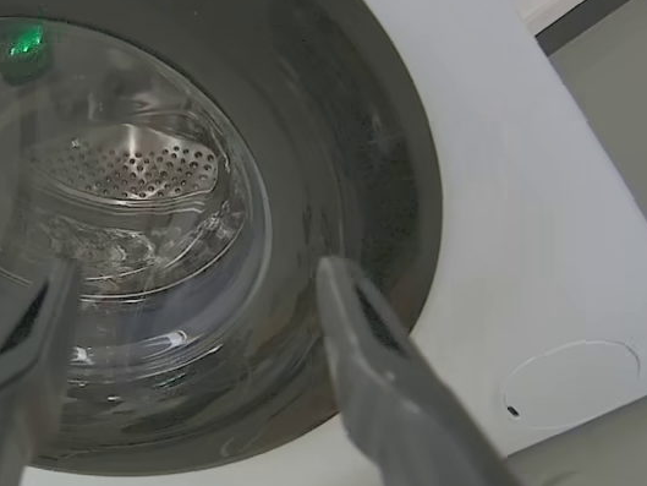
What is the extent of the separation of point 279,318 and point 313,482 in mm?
256

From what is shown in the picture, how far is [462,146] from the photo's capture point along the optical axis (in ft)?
1.350

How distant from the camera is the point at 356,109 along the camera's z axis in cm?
33.6

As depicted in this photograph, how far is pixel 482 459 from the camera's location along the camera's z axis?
8.1cm

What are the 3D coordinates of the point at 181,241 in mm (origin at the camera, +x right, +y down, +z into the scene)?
(-114, -2, 481)

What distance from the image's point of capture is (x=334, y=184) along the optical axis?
0.374m

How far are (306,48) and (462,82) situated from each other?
0.116m

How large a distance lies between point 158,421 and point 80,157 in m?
0.229

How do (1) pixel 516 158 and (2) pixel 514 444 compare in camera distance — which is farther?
(2) pixel 514 444

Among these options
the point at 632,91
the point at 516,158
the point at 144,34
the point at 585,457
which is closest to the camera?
the point at 144,34

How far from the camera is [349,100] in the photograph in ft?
1.092

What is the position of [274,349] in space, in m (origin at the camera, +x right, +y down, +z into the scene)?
(-0.037, 0.079, 0.455)

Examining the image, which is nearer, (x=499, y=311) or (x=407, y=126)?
(x=407, y=126)

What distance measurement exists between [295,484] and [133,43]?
46.8 cm

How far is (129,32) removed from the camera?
12.25 inches

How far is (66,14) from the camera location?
301 millimetres

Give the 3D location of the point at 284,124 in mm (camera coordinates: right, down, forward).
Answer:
(-23, -69, 350)

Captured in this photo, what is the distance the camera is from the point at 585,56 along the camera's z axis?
38.74 inches

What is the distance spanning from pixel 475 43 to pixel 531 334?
25.7 cm

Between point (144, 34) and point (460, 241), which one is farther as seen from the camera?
point (460, 241)

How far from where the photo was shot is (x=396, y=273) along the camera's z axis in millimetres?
408

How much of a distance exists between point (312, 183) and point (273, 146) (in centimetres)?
3.3

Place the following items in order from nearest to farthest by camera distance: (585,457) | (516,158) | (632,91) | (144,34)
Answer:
(144,34) → (516,158) → (585,457) → (632,91)
